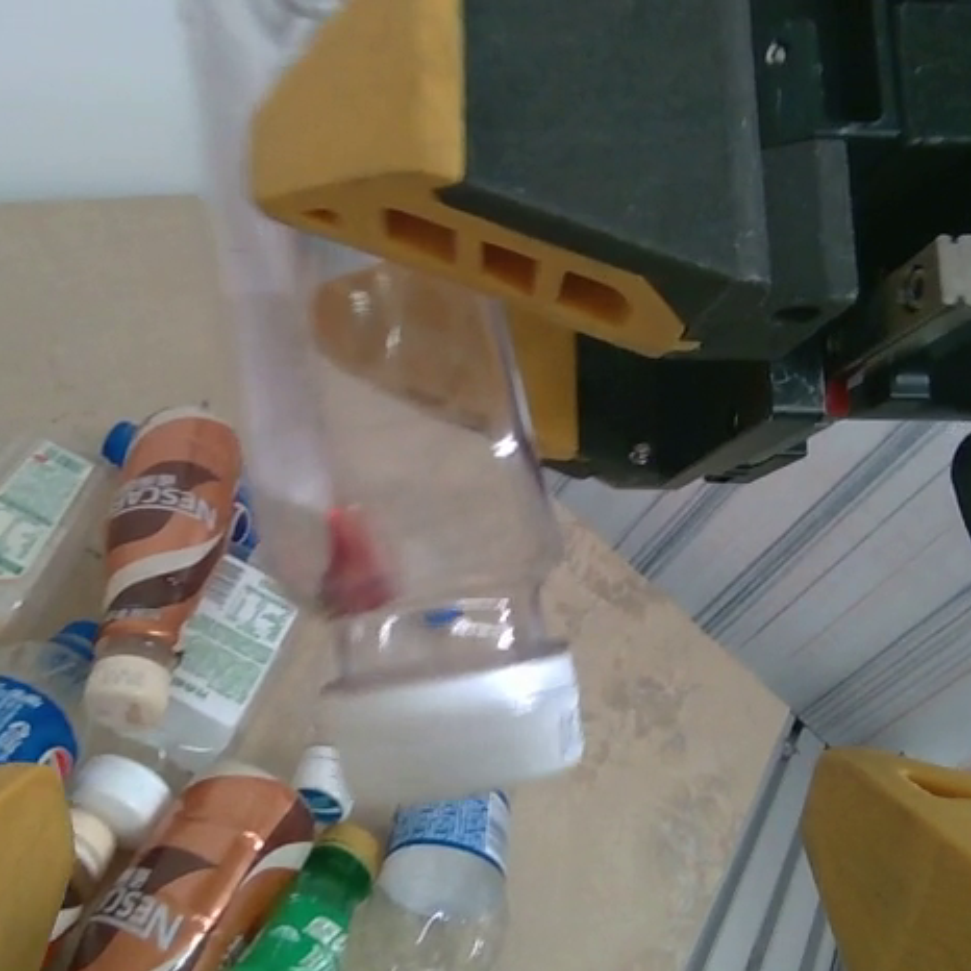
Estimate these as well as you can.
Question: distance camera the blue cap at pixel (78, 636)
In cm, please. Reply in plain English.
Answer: Estimated at 35.8 centimetres.

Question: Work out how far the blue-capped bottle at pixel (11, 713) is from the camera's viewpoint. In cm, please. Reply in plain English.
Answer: It's about 29.9 centimetres away.

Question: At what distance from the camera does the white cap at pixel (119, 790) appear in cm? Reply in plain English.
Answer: Maybe 32.1 centimetres.

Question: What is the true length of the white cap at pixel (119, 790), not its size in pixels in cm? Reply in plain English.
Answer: It measures roughly 3.6 centimetres.

